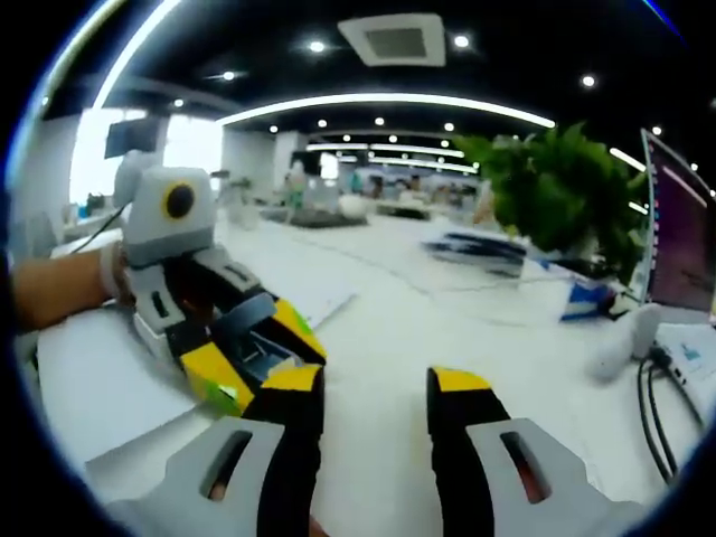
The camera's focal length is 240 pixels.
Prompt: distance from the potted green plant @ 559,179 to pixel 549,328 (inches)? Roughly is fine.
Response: The 3D distance between the potted green plant @ 559,179 and pixel 549,328 comes to 8 inches.

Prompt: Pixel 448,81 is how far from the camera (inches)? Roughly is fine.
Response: Pixel 448,81 is at a depth of 108 inches.

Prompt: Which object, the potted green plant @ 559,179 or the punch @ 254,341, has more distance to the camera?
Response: Of the potted green plant @ 559,179 and the punch @ 254,341, the one farther from the camera is the potted green plant.

